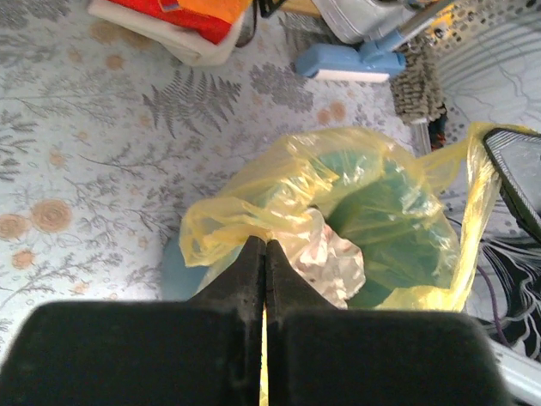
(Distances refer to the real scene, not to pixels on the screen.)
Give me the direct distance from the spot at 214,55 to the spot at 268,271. About 17 in.
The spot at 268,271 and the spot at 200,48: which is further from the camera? The spot at 200,48.
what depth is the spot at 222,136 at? About 20 in.
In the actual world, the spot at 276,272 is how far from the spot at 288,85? About 21 in.
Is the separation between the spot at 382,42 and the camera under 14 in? No.
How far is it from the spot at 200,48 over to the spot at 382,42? About 12 in.
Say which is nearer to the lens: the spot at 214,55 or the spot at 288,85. The spot at 214,55.
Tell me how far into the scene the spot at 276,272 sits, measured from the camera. About 4 in.
